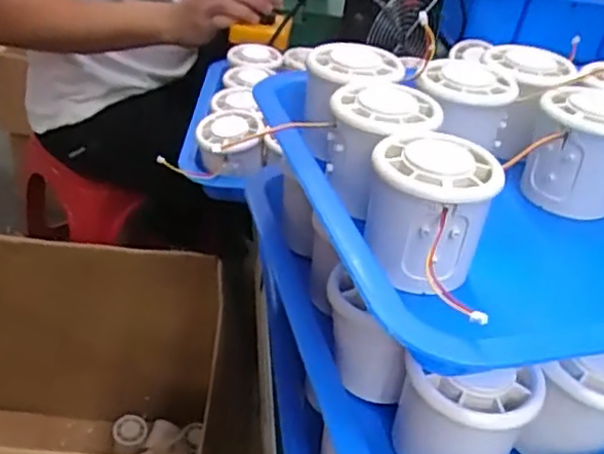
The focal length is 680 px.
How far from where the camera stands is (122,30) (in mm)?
835

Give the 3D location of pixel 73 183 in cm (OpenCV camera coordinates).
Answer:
(-38.2, -7.3, 112.2)

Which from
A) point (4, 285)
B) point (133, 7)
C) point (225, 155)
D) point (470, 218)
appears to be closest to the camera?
point (470, 218)

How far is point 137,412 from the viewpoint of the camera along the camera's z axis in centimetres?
116.1

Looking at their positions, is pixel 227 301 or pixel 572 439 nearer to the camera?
pixel 572 439

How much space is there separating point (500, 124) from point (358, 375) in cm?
16.9

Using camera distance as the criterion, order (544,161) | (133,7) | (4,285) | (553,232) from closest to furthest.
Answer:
(544,161) < (553,232) < (133,7) < (4,285)

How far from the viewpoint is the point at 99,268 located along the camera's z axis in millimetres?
982

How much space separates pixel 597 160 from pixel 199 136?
31.3 cm

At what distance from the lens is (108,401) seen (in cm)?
113.7

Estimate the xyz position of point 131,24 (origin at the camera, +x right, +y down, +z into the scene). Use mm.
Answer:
(-213, -253, 841)

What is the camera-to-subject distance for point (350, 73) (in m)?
0.378

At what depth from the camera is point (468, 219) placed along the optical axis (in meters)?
0.295

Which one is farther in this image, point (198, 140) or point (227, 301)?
point (227, 301)

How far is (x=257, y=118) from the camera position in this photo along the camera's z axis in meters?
0.575

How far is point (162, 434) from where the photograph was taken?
117.5cm

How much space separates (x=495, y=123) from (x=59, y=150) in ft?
2.752

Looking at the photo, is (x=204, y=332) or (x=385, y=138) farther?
(x=204, y=332)

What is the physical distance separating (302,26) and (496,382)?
0.657 metres

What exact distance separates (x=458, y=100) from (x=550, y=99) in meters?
0.050

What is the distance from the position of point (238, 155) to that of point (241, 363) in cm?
54.5

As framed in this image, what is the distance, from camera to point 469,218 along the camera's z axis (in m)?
0.295

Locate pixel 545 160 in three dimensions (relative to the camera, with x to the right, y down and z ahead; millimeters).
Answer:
(136, -37, 386)
